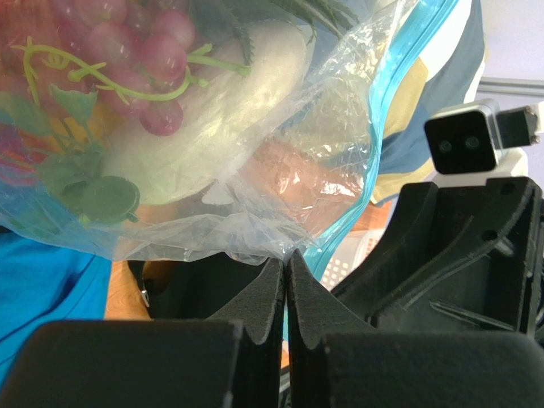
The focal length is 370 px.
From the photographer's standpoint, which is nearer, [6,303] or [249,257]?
[249,257]

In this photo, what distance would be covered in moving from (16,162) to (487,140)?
247 millimetres

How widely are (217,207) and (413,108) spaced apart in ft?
1.151

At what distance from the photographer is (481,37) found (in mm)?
489

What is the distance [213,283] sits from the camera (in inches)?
12.37

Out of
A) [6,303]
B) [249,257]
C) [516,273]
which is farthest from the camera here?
[6,303]

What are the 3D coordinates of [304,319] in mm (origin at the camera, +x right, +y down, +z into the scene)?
(7, 25, 78)

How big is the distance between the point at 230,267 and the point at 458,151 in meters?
0.198

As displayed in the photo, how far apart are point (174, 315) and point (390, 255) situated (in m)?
0.210

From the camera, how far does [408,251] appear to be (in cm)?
19.3

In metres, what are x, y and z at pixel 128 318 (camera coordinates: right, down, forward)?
(-0.131, 0.104, 0.340)

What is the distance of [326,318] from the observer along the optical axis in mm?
80

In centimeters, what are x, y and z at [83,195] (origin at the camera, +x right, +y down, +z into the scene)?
(-7.9, -0.3, 15.7)

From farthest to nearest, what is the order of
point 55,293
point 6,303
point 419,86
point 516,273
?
1. point 419,86
2. point 55,293
3. point 6,303
4. point 516,273

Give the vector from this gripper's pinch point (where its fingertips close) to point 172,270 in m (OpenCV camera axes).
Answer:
(-0.093, 0.038, 0.179)

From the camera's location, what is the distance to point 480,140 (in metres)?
0.216

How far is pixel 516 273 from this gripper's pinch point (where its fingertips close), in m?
0.113

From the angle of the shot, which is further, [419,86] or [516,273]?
[419,86]

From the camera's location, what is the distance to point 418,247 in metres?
0.198

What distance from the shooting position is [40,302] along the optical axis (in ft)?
0.831

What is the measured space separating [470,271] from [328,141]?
95 mm

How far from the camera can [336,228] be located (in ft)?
0.495

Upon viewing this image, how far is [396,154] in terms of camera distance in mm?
517

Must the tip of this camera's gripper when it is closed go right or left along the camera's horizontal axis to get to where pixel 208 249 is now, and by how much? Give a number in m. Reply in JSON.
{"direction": "left", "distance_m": 0.031}

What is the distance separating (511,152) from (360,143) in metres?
0.141

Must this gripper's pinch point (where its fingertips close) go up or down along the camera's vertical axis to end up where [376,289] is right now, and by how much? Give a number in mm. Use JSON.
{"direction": "down", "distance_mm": 21}

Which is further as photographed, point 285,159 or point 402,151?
point 402,151
